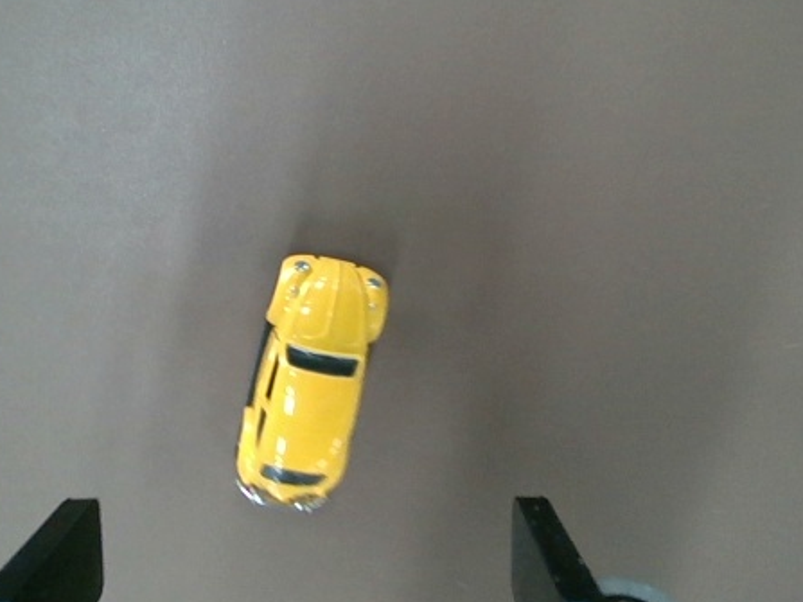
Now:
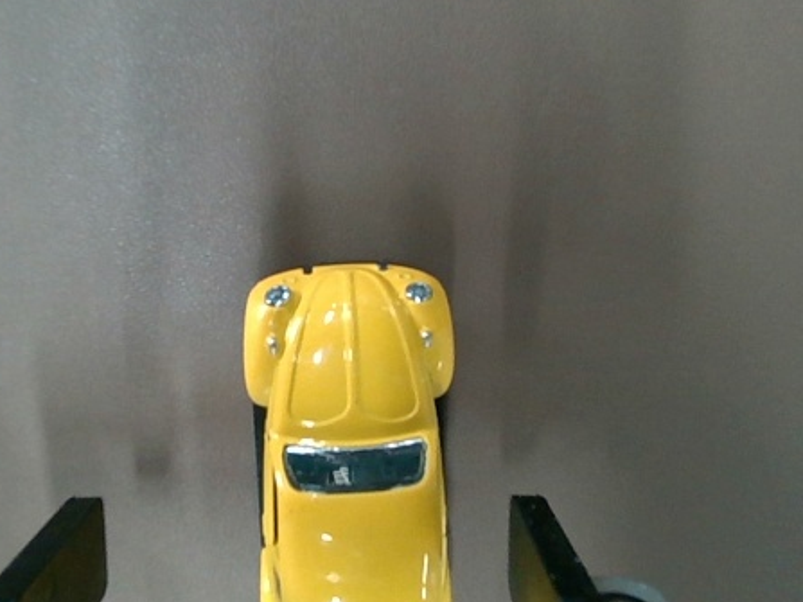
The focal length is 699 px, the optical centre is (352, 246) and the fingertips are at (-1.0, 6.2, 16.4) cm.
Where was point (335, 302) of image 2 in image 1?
[329, 278]
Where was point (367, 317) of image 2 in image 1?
[344, 289]
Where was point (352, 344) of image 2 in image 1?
[334, 302]
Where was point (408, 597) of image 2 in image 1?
[331, 436]
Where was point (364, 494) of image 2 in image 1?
[322, 375]
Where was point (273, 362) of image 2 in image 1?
[290, 300]
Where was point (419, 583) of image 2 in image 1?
[337, 430]
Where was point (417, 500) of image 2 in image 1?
[348, 385]
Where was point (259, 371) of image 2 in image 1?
[279, 303]
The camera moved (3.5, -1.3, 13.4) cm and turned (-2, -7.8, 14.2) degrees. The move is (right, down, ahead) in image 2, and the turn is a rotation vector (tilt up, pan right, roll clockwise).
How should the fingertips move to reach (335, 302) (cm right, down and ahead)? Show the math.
Same point in image 1: (329, 278)
Lens distortion: small
With the camera's turn undone = (329, 278) rotated by (2, 7.8, -14.2) degrees = (429, 247)
Parallax in x = 429 − 335 = 94 px
Pixels from centre = 429 − 352 = 77 px
Depth = (focal length × move right − pixels from centre × move ahead) / parallax = (699 × 3.5 − 77 × 13.4) / 94 = (2446.5 − 1031.8) / 94 = 1414.7 / 94 = 15.1 cm
Right of the camera = (x − centre x) × depth / focal length = (335 − 352) × 15.1 / 699 = -0.4 cm
Down from the camera = (y − centre y) × depth / focal length = (302 − 246) × 15.1 / 699 = 1.2 cm
Offset = (right, down, depth) − fingertips = (-0.4, 1.2, 15.1) − (-1.0, 6.2, 16.4) = (0.6, -5.0, -1.3) cm
Between the fingers? no
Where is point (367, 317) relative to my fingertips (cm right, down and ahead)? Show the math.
Same point in image 1: (344, 289)
Lens distortion: small
With the camera's turn undone = (344, 289) rotated by (2, 7.8, -14.2) degrees = (446, 254)
Parallax in x = 446 − 367 = 79 px
Pixels from centre = 446 − 352 = 94 px
Depth = (focal length × move right − pixels from centre × move ahead) / parallax = (699 × 3.5 − 94 × 13.4) / 79 = (2446.5 − 1259.6) / 79 = 1186.9 / 79 = 15.0 cm
Right of the camera = (x − centre x) × depth / focal length = (367 − 352) × 15.0 / 699 = 0.3 cm
Down from the camera = (y − centre y) × depth / focal length = (317 − 246) × 15.0 / 699 = 1.5 cm
Offset = (right, down, depth) − fingertips = (0.3, 1.5, 15.0) − (-1.0, 6.2, 16.4) = (1.3, -4.7, -1.4) cm
Between the fingers? no
